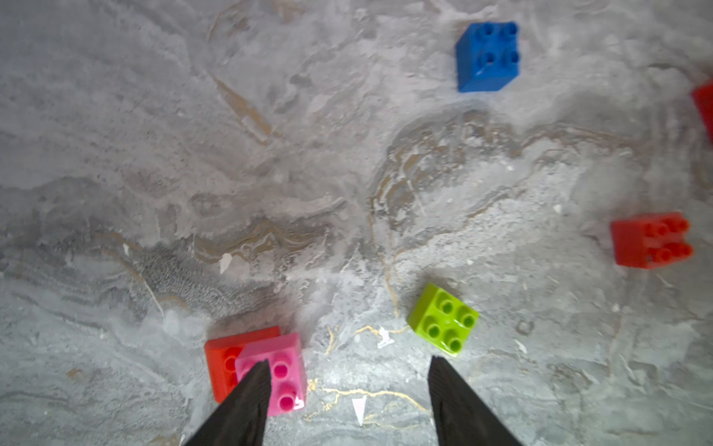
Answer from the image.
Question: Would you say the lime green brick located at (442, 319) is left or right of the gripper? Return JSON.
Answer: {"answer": "right"}

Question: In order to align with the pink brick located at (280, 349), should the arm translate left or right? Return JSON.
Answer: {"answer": "left"}

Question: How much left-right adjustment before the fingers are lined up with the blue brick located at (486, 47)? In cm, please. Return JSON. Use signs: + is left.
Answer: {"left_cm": -8.5}

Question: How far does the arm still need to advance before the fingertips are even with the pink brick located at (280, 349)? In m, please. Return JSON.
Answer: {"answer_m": 0.028}

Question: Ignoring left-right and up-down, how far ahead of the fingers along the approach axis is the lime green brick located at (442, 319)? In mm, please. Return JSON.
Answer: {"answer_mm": 54}

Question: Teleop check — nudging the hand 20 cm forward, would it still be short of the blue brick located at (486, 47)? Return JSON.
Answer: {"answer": false}

